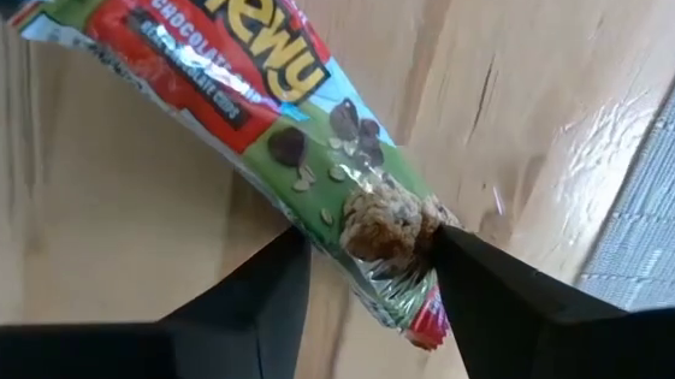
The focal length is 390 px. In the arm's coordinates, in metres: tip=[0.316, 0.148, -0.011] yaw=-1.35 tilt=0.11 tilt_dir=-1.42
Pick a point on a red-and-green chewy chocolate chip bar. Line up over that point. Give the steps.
Red-and-green chewy chocolate chip bar: at (270, 96)
Where the gripper would land: (374, 236)
Error right in the image ≈ -0.026 m
Error up in the image ≈ 0.042 m
Image right, in the arm's axes = (cos(yaw), sin(yaw)) = (cos(-1.35), sin(-1.35)) = (0.219, -0.976)
Image up, in the arm's axes = (-sin(yaw), cos(yaw)) = (0.976, 0.219)
Move = error right * image right + error up * image up = -0.026 * (0.219, -0.976) + 0.042 * (0.976, 0.219) = (0.035, 0.035) m
New position = tip + move = (0.316, 0.148) + (0.035, 0.035) = (0.351, 0.183) m
Distance to move = sqrt(0.035^2 + 0.035^2) = 0.049 m
Lined up before moving (within 0.02 m)? 0.049 >= 0.02, so no
